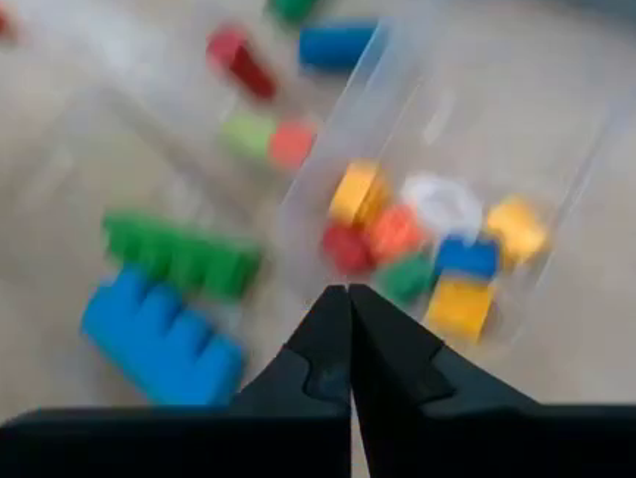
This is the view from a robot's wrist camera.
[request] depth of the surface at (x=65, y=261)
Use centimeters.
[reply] 42.6 centimeters.
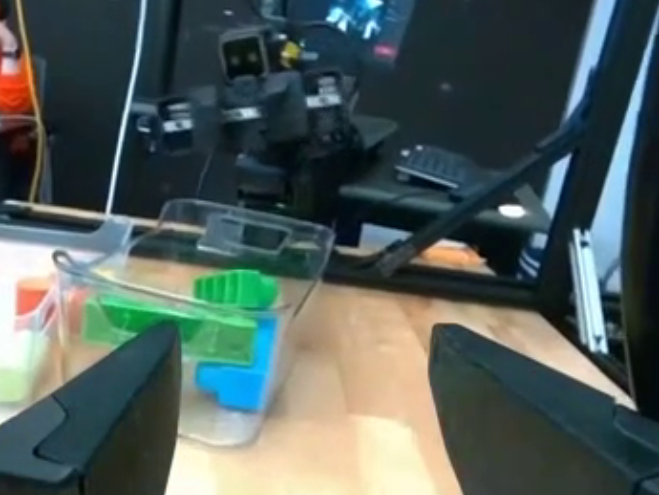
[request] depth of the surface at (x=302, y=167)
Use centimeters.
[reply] 72.6 centimeters.
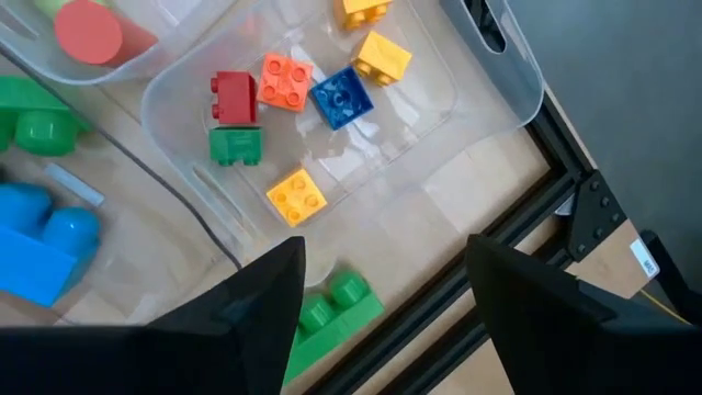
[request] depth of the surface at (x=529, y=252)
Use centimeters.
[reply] 32.1 centimeters.
